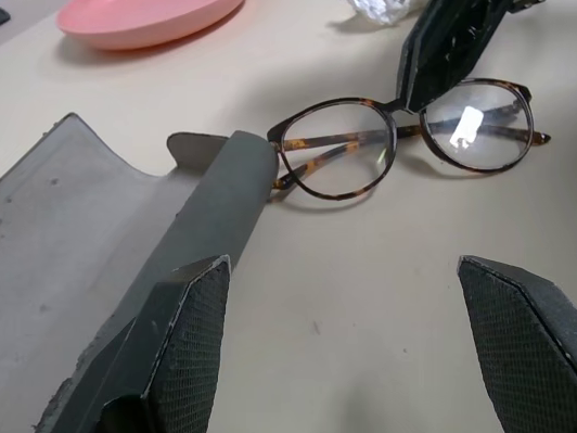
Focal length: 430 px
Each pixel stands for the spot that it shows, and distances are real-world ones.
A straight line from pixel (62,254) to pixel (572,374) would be 214 millimeters long.
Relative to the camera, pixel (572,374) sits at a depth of 58 millimeters.
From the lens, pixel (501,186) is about 184 millimeters away.
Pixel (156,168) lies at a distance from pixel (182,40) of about 189 millimeters.
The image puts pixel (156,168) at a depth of 248 millimeters.
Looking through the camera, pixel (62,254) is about 210 millimeters away.
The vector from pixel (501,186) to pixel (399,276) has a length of 66 millimeters.
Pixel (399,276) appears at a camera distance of 163 millimeters.
